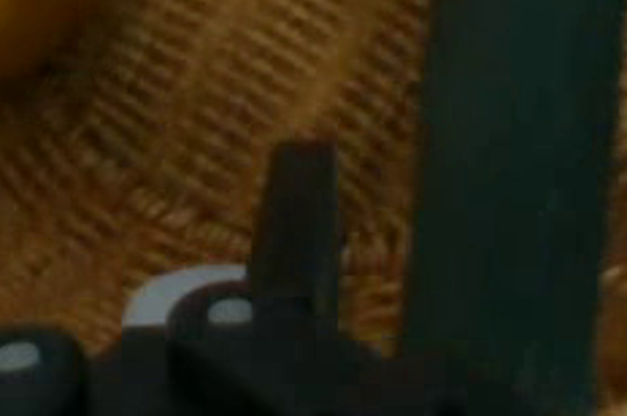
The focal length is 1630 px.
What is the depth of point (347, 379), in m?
0.124
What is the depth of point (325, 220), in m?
0.160
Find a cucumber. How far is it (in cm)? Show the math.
Location: (528, 1)
Edge pixels: (432, 0), (626, 15)
Size in the image = sqrt((626 - 432)^2 + (15 - 0)^2) = 195 px
Physical size ≈ 3.7 cm
Depth = focal length * physical size / size in the image = 1630 * 3.7 / 195 = 30.9 cm
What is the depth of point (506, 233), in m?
0.284
